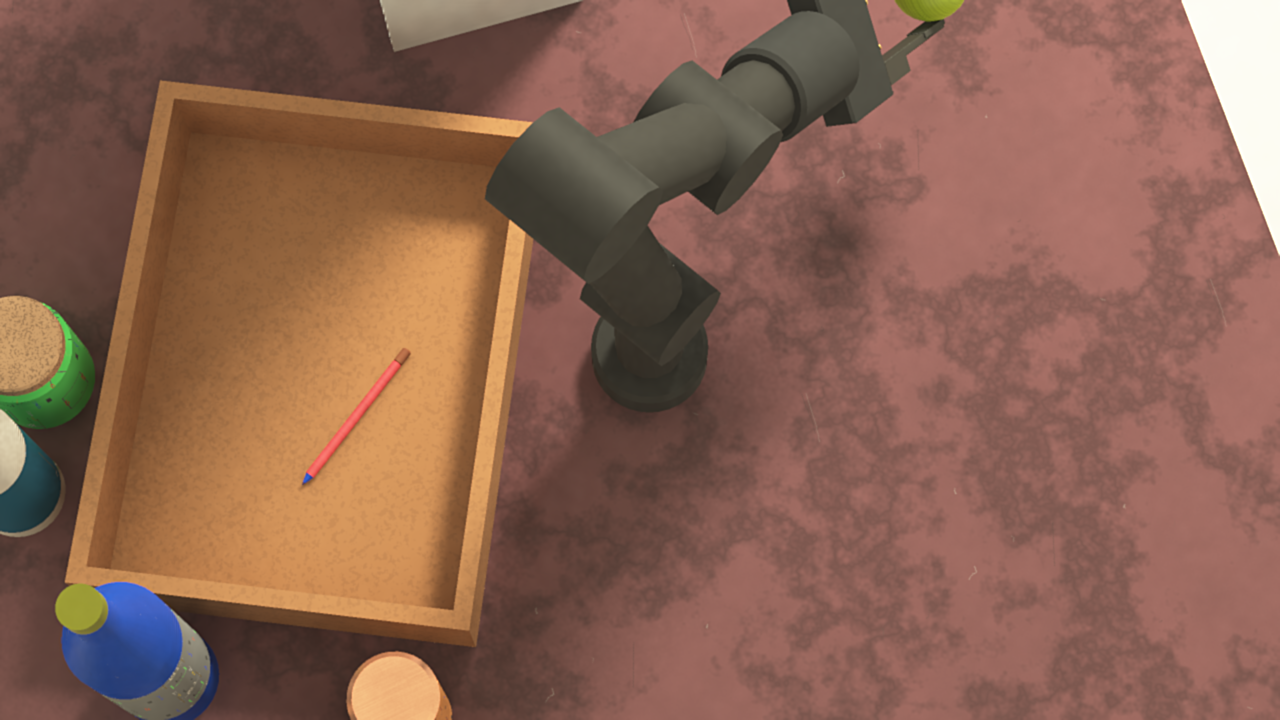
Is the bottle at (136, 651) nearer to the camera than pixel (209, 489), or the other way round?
The bottle at (136, 651) is in front.
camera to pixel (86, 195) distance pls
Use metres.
About 1.91 m.
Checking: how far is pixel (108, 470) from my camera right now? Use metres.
The depth is 1.78 m.
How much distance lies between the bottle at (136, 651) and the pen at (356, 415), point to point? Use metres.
I'd say 0.32 m.
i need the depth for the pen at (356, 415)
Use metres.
Roughly 1.85 m from the viewpoint.
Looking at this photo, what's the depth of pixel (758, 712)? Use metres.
Somewhere near 1.80 m.
